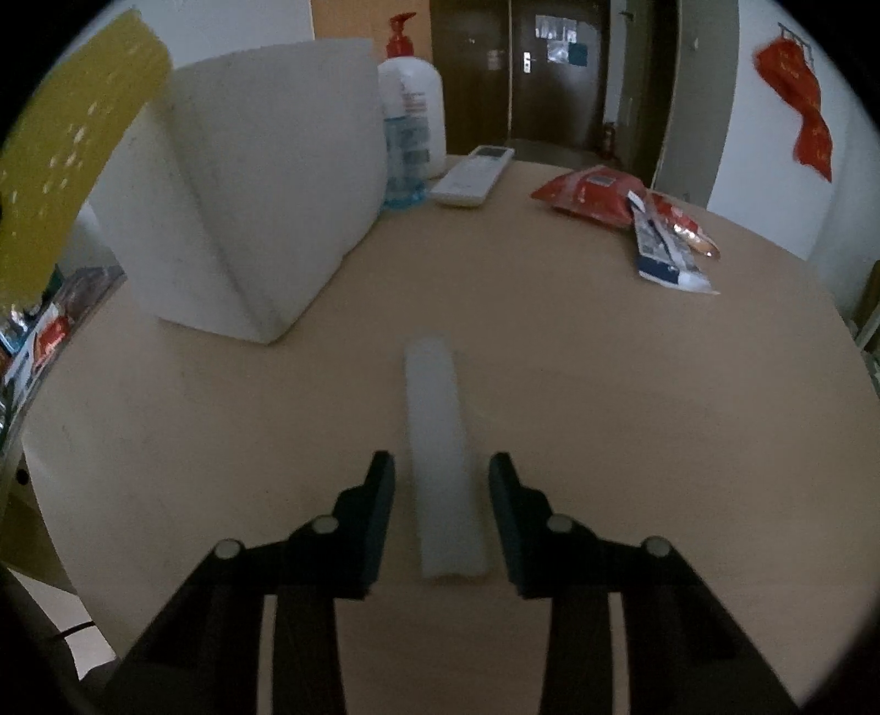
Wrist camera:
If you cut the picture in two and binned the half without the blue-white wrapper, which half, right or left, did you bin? Left.
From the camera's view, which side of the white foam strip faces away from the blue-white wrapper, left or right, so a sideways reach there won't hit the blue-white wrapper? Left.
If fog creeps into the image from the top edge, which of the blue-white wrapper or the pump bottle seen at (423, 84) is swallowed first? The pump bottle.
